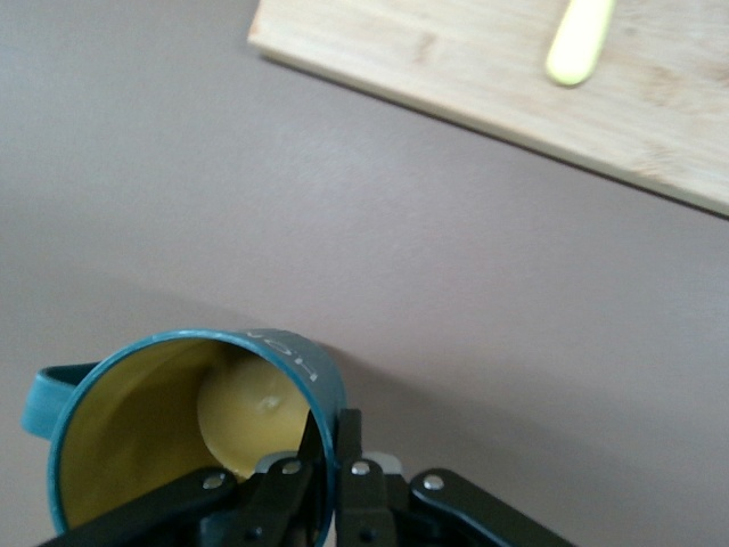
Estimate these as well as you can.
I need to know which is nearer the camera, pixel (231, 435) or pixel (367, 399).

pixel (231, 435)

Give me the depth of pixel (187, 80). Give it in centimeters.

27

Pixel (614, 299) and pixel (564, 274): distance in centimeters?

3

